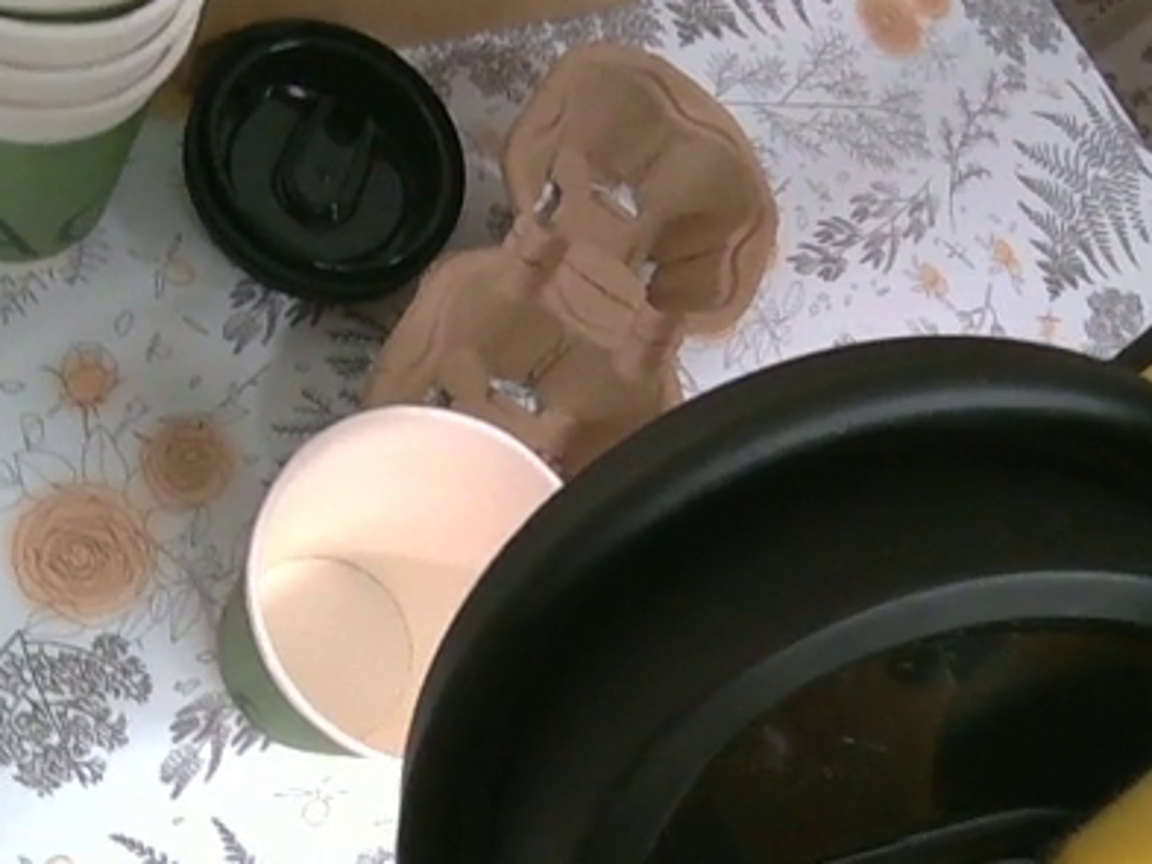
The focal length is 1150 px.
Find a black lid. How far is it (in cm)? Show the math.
Location: (326, 174)
Opposite edges: (191, 110), (455, 216)
Span in pixels = sqrt((455 - 191)^2 + (216 - 110)^2) = 284 px
Actual span ≈ 8.8 cm
Depth = focal length * actual span / span in pixels = 1150 * 8.8 / 284 = 35.6 cm
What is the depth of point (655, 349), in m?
0.400
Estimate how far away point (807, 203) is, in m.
0.513
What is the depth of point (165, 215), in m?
0.372
